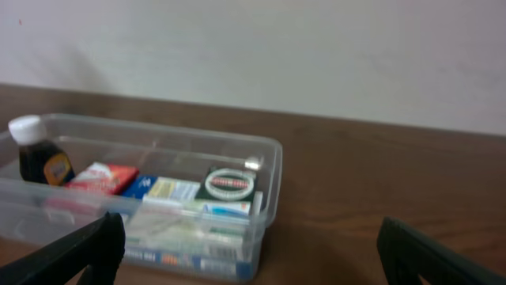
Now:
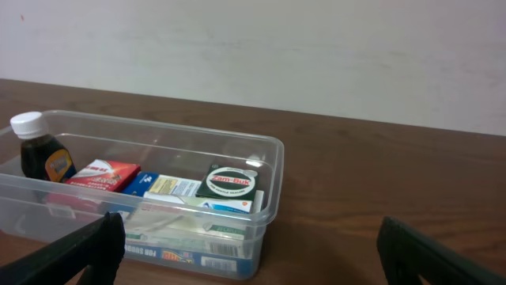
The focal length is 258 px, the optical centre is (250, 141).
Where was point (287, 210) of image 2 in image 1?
[286, 211]
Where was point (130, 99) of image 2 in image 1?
[128, 102]
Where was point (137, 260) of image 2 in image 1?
[136, 263]
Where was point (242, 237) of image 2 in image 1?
[241, 239]
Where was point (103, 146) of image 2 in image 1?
[101, 150]
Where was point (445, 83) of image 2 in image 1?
[442, 83]
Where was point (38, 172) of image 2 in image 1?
[36, 176]
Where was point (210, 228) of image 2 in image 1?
[209, 230]
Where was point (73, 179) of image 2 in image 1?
[71, 183]
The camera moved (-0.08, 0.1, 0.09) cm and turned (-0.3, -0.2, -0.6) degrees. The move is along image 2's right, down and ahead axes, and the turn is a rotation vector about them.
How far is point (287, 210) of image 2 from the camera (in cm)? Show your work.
Same point in image 1: (286, 211)
Lens distortion: small
With the camera's turn undone = (286, 211) rotated by (0.3, 0.2, 0.6) degrees = (286, 210)
Disparity in x = 286 - 287 = -1 px, too small to triangulate
Depth ≈ 33.7 cm
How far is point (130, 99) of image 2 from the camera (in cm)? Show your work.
Same point in image 1: (128, 102)
Lens distortion: small
With the camera's turn undone = (128, 102) rotated by (0.3, 0.2, 0.6) degrees = (129, 99)
Disparity in x = 129 - 130 = -1 px, too small to triangulate
Depth ≈ 63.2 cm
